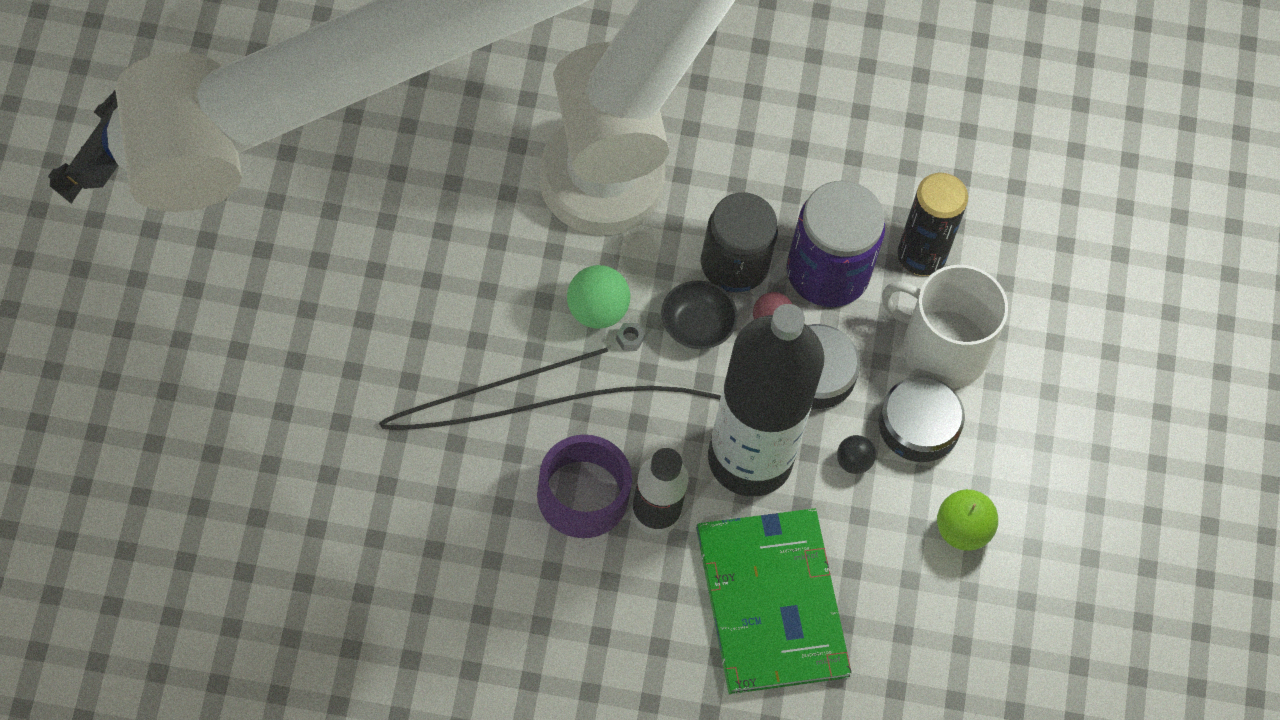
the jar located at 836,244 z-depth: 3.02 meters
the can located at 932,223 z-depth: 3.05 meters
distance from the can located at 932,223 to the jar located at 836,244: 0.11 meters
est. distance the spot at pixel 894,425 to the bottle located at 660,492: 0.27 meters
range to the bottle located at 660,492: 2.92 meters
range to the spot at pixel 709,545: 2.99 meters
